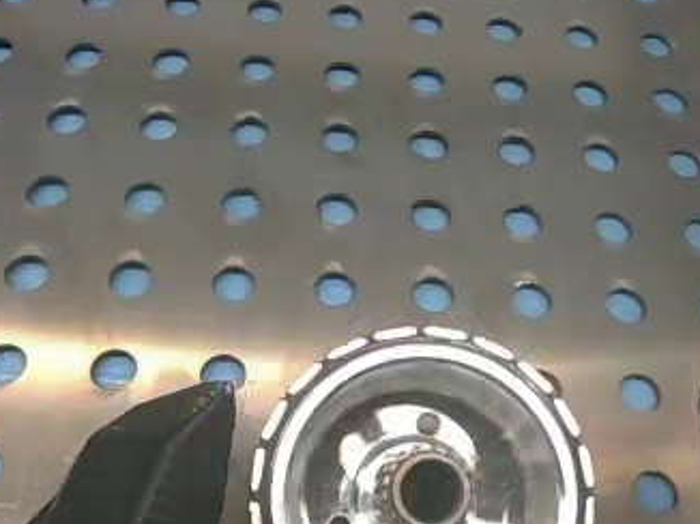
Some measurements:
Is the surface at x=662, y=35 more in the foreground than the roller at x=421, y=501? Return a boolean. False
Find the distance between the surface at x=409, y=409 and the camera. [cm] Roughly 10.7 cm.
depth of the surface at x=97, y=497
[cm] Roughly 7.3 cm.
Estimate the distance from the camera to the surface at x=170, y=256. [cm] Roughly 13.9 cm.
Figure out whether the surface at x=194, y=400 or the surface at x=351, y=84 is nearer the camera. The surface at x=194, y=400.
Along the viewing direction, how far away is the surface at x=361, y=136 (cm)? Roughly 15.6 cm.
Can you estimate how far the roller at x=421, y=501 is from the surface at x=351, y=84 (cm)? Roughly 8.8 cm.
